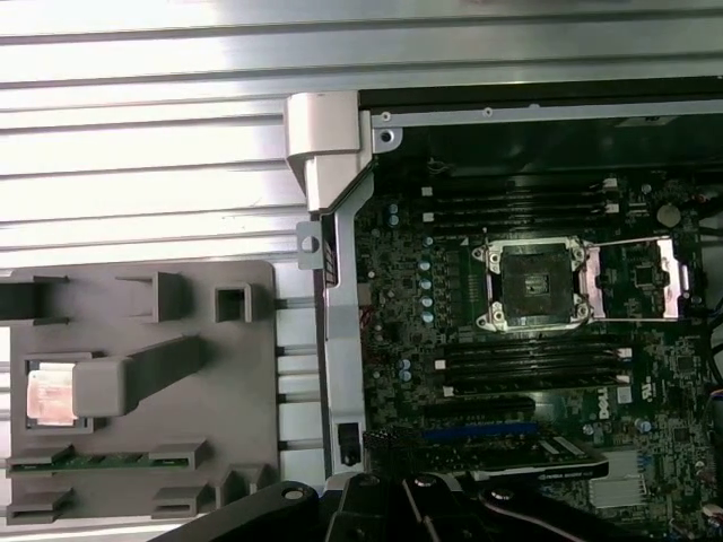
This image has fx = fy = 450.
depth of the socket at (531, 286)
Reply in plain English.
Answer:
Relative to the camera, the socket at (531, 286) sits at a depth of 36.3 centimetres.
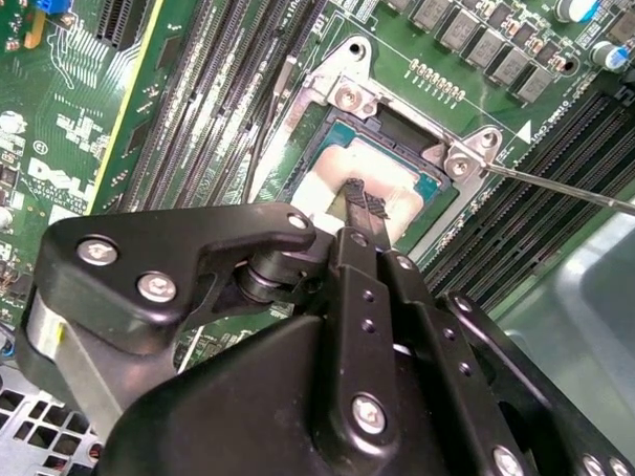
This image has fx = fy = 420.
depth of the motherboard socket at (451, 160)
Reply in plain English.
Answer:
Relative to the camera, the motherboard socket at (451, 160) sits at a depth of 14.6 centimetres.
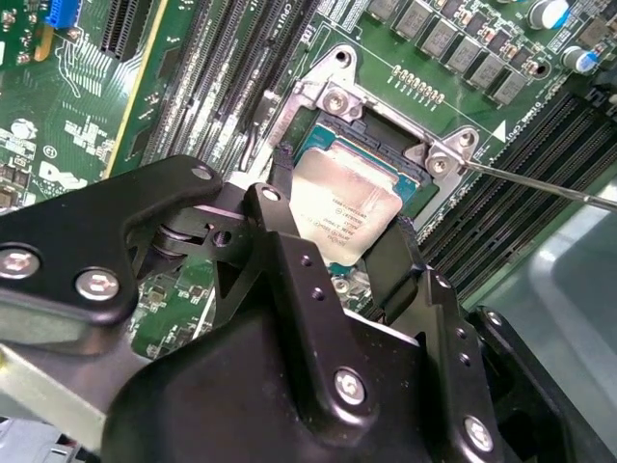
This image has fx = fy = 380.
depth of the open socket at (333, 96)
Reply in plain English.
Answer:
Relative to the camera, the open socket at (333, 96) sits at a depth of 13.1 centimetres.
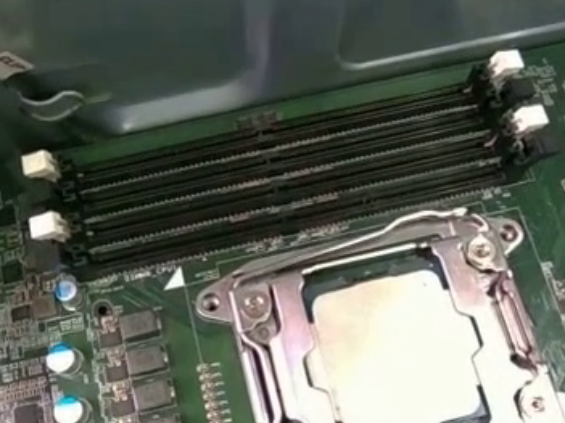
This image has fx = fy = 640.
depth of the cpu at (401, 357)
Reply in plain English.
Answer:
Relative to the camera, the cpu at (401, 357) sits at a depth of 17.7 centimetres.
